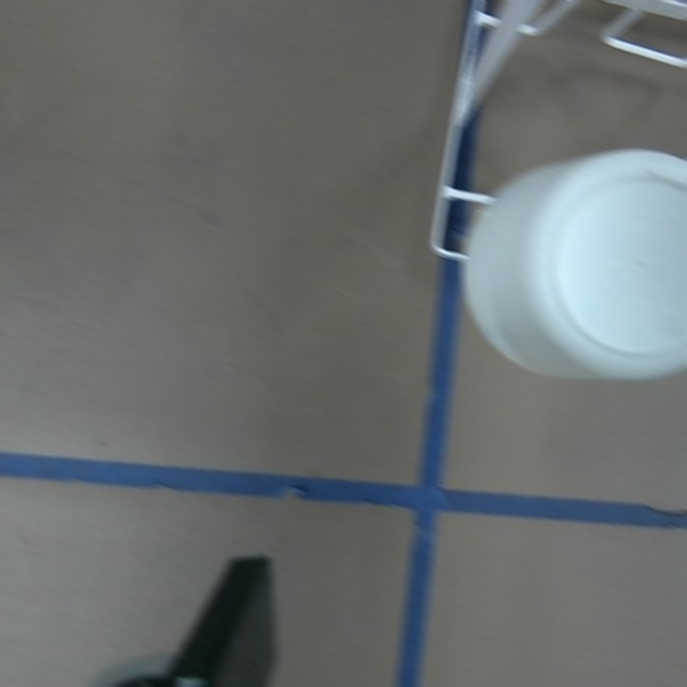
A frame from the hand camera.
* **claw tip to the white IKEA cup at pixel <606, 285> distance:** 7.1 cm.
